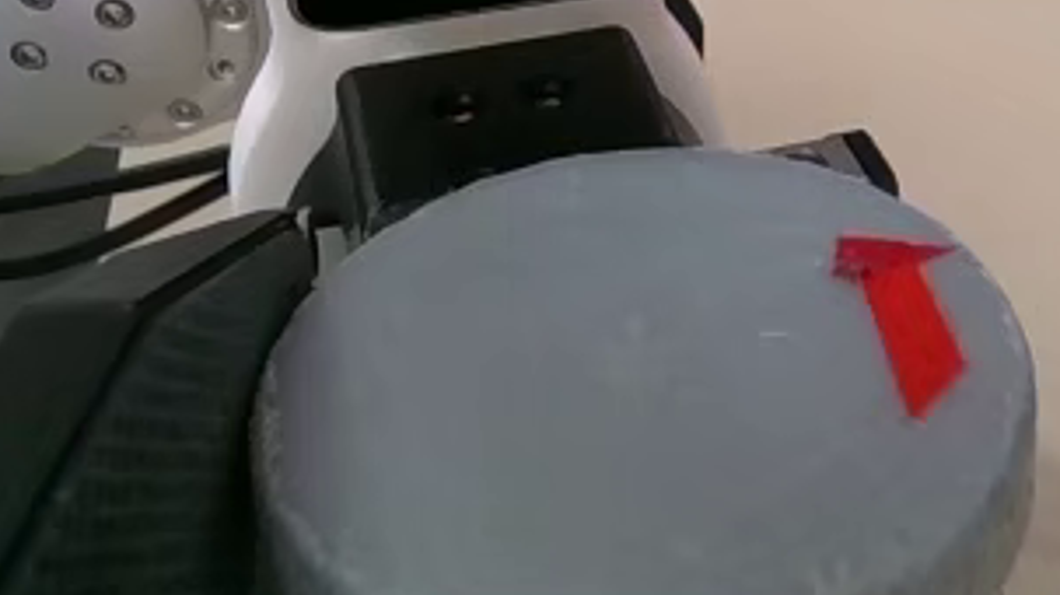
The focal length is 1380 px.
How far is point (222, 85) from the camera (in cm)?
22.3
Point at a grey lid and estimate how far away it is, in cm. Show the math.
Location: (613, 512)
Edges: (260, 460), (1030, 460)
Size in pixels = 1030 - 260 = 770 px
Physical size: about 4.4 cm
Distance from the camera = focal length * physical size / size in pixels = 1380 * 4.4 / 770 = 7.9 cm
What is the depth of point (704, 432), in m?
0.077
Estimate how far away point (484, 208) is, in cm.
9.8
